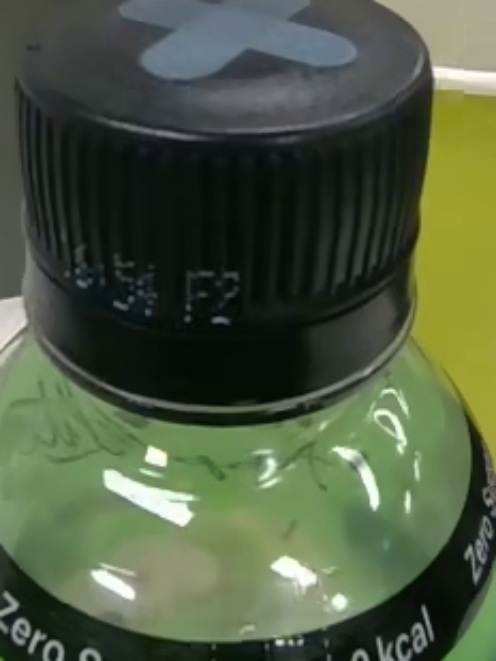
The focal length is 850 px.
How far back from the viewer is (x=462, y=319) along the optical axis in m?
0.239

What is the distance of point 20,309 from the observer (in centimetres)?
48.0

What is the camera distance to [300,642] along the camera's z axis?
0.275 ft

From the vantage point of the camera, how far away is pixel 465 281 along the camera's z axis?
22.8 centimetres

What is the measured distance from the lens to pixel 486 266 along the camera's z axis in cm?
22.2

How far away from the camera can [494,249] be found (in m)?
0.217

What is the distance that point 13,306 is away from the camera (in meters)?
0.482

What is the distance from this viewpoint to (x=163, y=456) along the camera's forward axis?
8.4 cm

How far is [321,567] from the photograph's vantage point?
86mm
